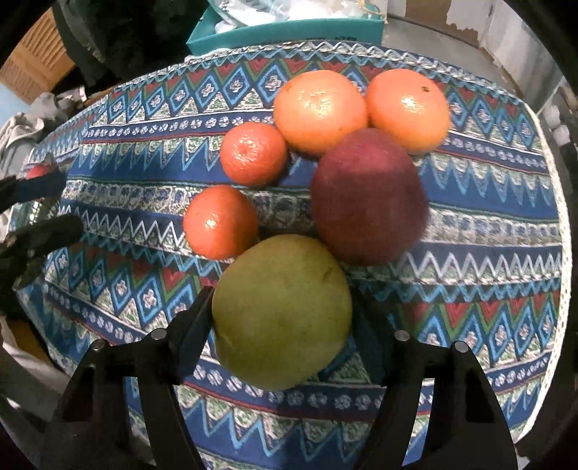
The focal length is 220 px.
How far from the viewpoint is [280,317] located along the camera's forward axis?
80 millimetres

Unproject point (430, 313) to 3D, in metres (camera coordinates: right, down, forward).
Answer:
(0.102, 0.055, 0.119)

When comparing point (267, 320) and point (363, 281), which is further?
point (363, 281)

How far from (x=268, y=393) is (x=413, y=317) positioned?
0.352 ft

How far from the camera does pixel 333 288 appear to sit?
0.089 m

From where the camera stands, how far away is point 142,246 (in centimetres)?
16.7

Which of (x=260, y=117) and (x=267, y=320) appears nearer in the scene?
(x=267, y=320)

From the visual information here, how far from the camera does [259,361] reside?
0.259ft

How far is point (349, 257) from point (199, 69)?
0.241 metres

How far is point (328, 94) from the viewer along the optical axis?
11.4 centimetres

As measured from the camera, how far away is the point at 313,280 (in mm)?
87

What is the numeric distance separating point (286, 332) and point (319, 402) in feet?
0.269

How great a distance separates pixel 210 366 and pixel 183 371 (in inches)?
3.15

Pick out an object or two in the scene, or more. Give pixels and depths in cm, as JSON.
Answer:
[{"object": "apple", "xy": [368, 195], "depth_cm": 8.7}, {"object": "pear", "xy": [282, 340], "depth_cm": 7.8}]

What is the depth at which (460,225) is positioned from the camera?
5.04 inches

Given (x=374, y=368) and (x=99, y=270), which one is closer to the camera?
(x=374, y=368)

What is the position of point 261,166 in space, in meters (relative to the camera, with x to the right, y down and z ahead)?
(-0.011, -0.041, 0.133)

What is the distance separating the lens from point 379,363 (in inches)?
2.49
